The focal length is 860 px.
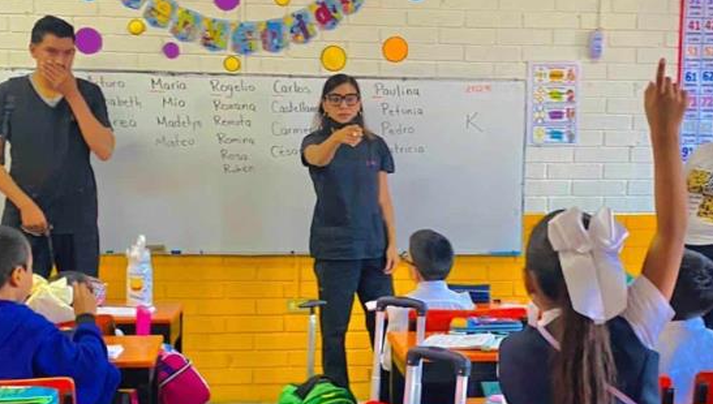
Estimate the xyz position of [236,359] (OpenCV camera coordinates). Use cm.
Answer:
(-65, 85, 473)

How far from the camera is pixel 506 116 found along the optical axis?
473 cm

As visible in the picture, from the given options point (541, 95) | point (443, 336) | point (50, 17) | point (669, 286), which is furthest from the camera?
point (541, 95)

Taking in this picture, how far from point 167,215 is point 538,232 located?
10.7 feet

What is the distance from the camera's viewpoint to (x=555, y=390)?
1572 millimetres

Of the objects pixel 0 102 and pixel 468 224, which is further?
pixel 468 224

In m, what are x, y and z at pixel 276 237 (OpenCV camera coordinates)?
(-0.43, 0.19, 4.67)

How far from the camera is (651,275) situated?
1615 mm

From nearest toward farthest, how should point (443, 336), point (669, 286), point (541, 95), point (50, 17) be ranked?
point (669, 286) < point (443, 336) < point (50, 17) < point (541, 95)

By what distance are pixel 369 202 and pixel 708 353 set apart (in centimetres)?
195

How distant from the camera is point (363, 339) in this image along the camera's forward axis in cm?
481

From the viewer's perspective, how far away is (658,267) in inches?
63.3

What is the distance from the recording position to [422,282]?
351 centimetres

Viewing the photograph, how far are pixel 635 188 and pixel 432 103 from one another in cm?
127

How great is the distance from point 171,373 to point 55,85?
1.62m

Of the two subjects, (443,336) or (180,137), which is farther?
(180,137)

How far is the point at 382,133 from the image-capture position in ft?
15.4

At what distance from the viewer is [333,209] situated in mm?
4115

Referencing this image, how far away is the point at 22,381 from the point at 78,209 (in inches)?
78.8

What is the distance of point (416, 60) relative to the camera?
467cm

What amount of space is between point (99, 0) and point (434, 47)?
1.77 metres

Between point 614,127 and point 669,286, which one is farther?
point 614,127

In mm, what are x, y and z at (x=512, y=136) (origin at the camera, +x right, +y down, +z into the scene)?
(864, -364, 4746)
